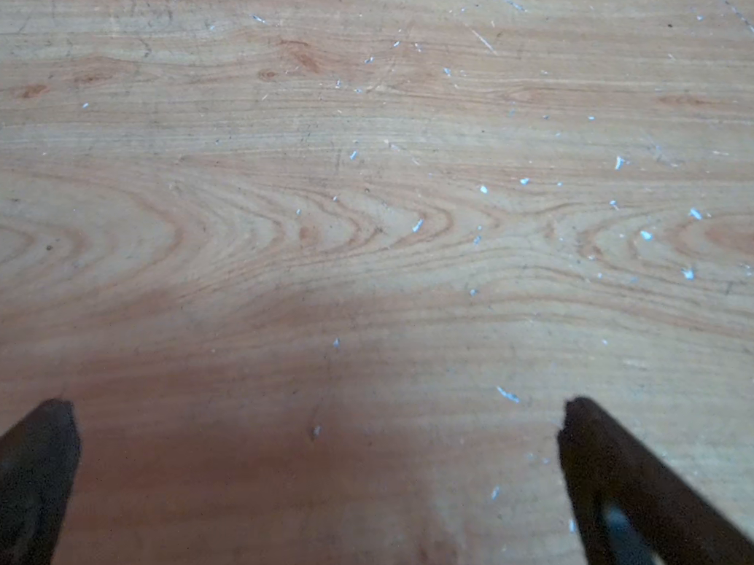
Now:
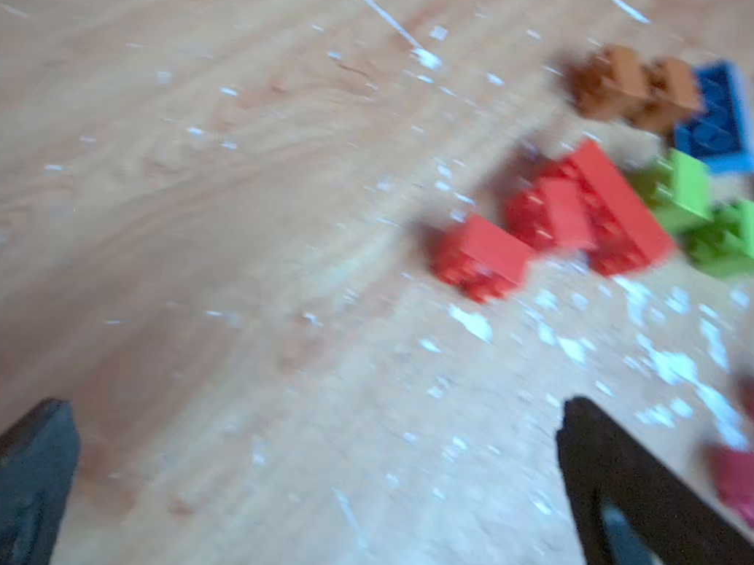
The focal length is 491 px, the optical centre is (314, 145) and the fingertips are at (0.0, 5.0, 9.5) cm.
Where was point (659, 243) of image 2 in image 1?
out of view
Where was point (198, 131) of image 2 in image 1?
[649, 237]
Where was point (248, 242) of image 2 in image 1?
[696, 404]
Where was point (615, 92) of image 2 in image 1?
out of view
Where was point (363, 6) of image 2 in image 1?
out of view
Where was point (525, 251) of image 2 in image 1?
out of view
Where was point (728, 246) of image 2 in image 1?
out of view
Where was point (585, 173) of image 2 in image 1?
out of view
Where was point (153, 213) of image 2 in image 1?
[579, 297]
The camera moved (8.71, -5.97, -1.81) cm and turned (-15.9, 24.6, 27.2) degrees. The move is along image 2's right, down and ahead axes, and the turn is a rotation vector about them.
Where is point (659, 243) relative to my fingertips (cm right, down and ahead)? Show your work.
In image 1: out of view, so can't triangulate
Depth ≈ 23.7 cm
Right of the camera ≈ 16.7 cm
Down from the camera ≈ 4.4 cm
Offset = (right, down, depth) - fingertips = (16.7, 4.4, 23.7) - (0.0, 5.0, 9.5) = (16.7, -0.6, 14.2) cm
Between the fingers? no
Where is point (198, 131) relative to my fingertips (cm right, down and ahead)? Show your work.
In image 1: (649, 237)
Lens distortion: small
Corrected for the turn = (649, 237) rotated by (15.9, -24.6, -27.2) degrees = (382, 4)
Parallax in x = 382 - 198 = 184 px
Pixels from centre = 382 - 314 = 68 px
Depth = (focal length × move right - pixels from centre × move ahead) / parallax = (491 × 8.71 - 68 × (-1.81)) / 184 = (4276.61 - (-123.08)) / 184 = 4399.69 / 184 = 23.9 cm
Right of the camera = (x - centre x) × depth / focal length = (198 - 314) × 23.9 / 491 = -5.6 cm
Down from the camera = (y - centre y) × depth / focal length = (131 - 145) × 23.9 / 491 = -0.7 cm
Offset = (right, down, depth) - fingertips = (-5.6, -0.7, 23.9) - (0.0, 5.0, 9.5) = (-5.6, -5.7, 14.4) cm
Between the fingers? no
